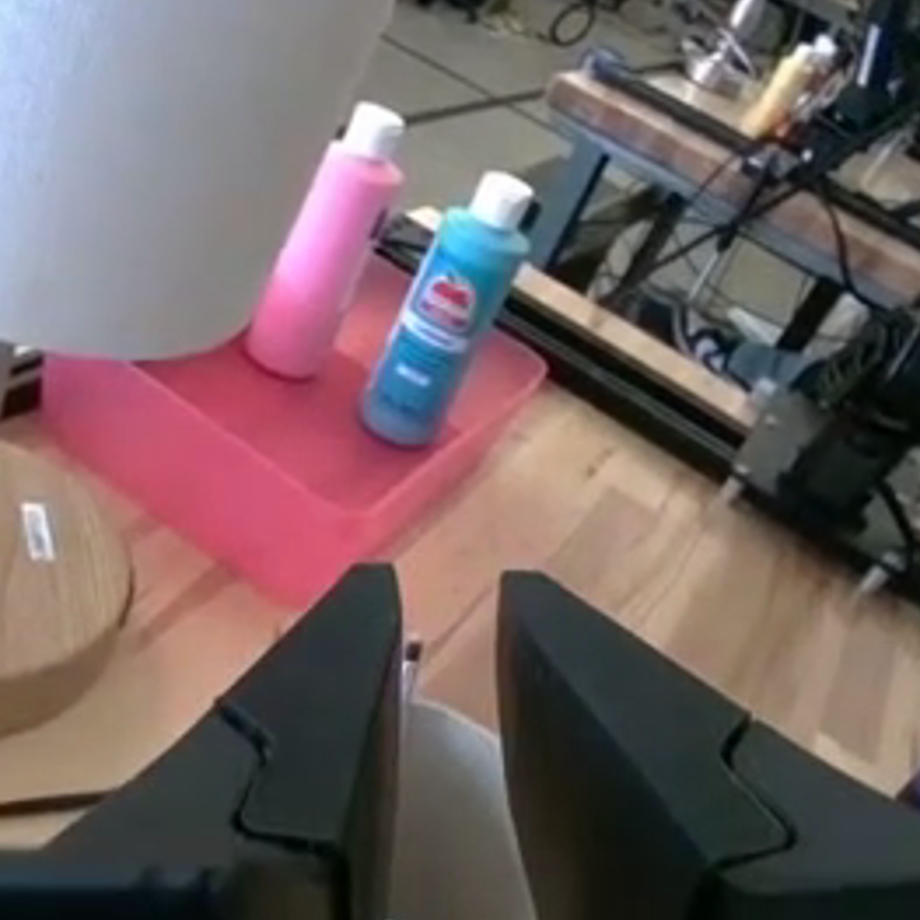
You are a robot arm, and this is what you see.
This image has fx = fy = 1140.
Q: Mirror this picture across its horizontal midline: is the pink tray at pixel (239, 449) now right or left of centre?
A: left
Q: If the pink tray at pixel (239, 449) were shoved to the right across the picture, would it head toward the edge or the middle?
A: the middle
